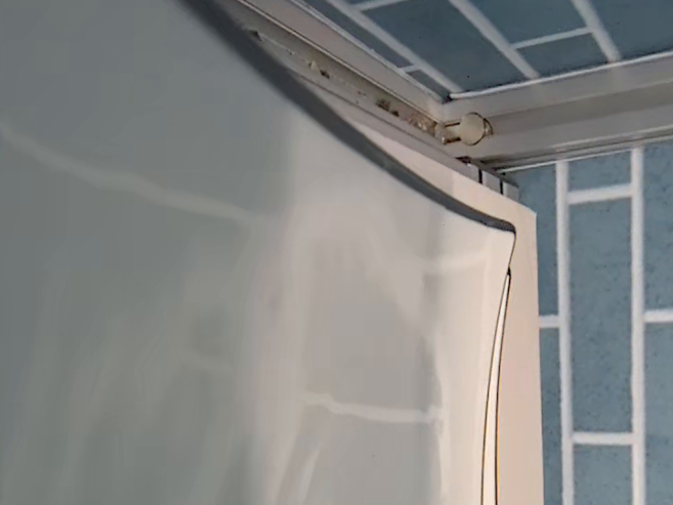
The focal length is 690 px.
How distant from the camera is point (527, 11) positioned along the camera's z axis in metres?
0.305

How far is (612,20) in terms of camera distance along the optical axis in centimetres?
31.0

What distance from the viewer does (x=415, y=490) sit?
22.7 centimetres

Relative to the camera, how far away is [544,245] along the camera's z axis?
388 mm

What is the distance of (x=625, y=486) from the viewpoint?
0.348 metres

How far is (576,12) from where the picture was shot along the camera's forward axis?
304mm

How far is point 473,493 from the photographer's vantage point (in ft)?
0.879

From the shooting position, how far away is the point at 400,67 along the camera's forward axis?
1.161 ft
